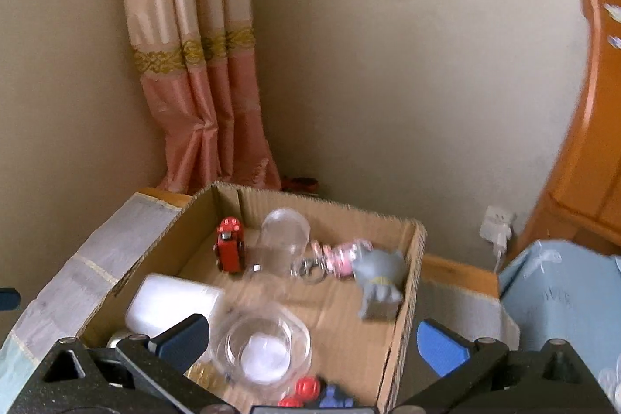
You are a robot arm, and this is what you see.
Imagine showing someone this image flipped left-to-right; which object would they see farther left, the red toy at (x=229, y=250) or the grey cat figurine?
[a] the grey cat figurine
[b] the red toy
a
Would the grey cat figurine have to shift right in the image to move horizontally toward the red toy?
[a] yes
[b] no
b
